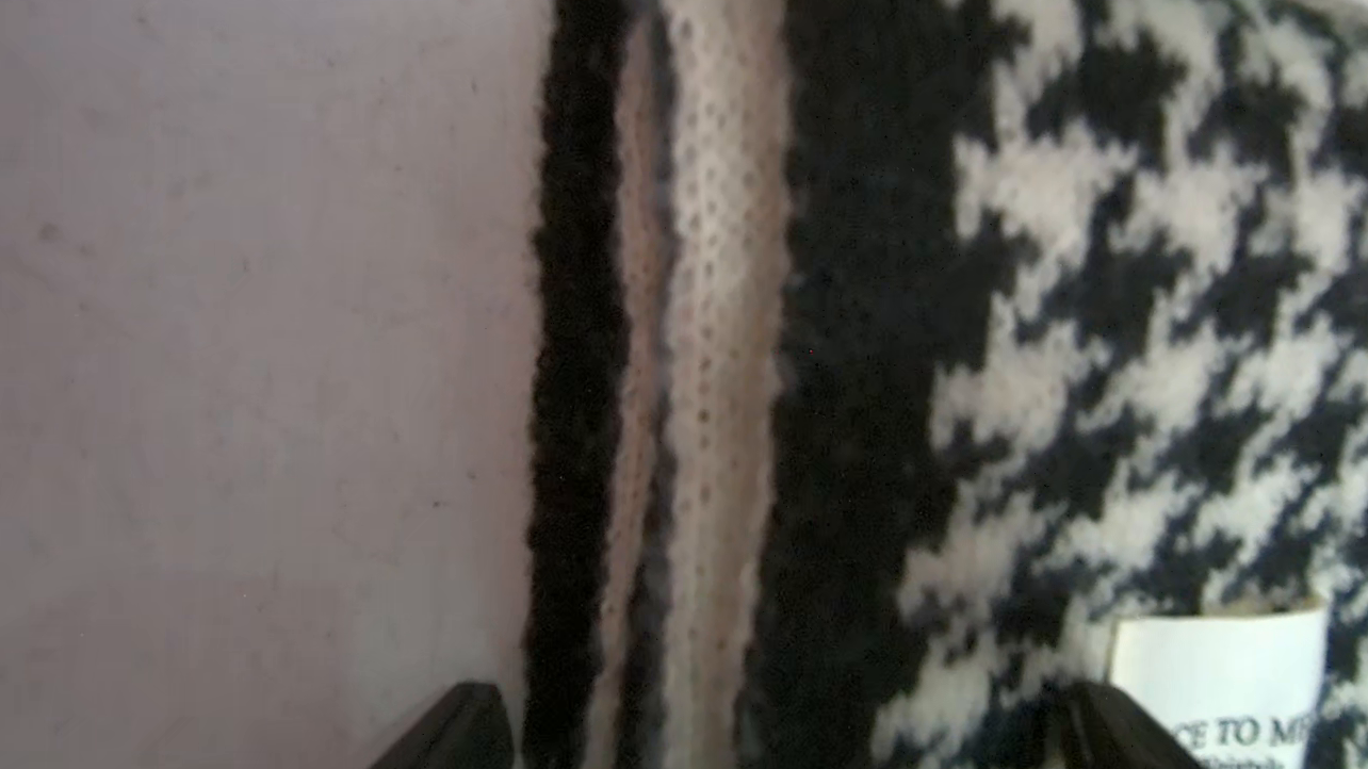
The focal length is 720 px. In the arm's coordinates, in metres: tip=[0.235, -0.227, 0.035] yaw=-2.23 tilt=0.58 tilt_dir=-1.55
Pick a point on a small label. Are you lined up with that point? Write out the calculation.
Small label: at (1222, 676)
Spot straight below the gripper: (780, 727)
Gap right in the image ≈ 0.061 m
Gap up in the image ≈ 0.001 m
Image right, in the arm's axes = (cos(yaw), sin(yaw)) = (cos(-2.23), sin(-2.23)) = (-0.612, -0.790)
Image up, in the arm's axes = (-sin(yaw), cos(yaw)) = (0.790, -0.612)
Move = gap right × image right + gap up × image up = 0.061 × (-0.612, -0.790) + 0.001 × (0.790, -0.612) = (-0.037, -0.049) m
Goal = tip + move = (0.235, -0.227) + (-0.037, -0.049) = (0.198, -0.276) m
Length of the move = √((-0.037)² + (-0.049)²) = 0.061 m
Lined up (within 0.02 m)? 0.061 ≥ 0.02, so no
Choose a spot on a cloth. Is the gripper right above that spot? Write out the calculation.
Cloth: at (1080, 291)
Spot straight below the gripper: (780, 727)
Gap right in the image ≈ 0.022 m
Gap up in the image ≈ 0.055 m
Image right, in the arm's axes = (cos(yaw), sin(yaw)) = (cos(-2.23), sin(-2.23)) = (-0.612, -0.790)
Image up, in the arm's axes = (-sin(yaw), cos(yaw)) = (0.790, -0.612)
Move = gap right × image right + gap up × image up = 0.022 × (-0.612, -0.790) + 0.055 × (0.790, -0.612) = (0.030, -0.051) m
Goal = tip + move = (0.235, -0.227) + (0.030, -0.051) = (0.265, -0.278) m
Length of the move = √(0.030² + (-0.051)²) = 0.059 m
Lined up (within 0.02 m)? 0.059 ≥ 0.02, so no
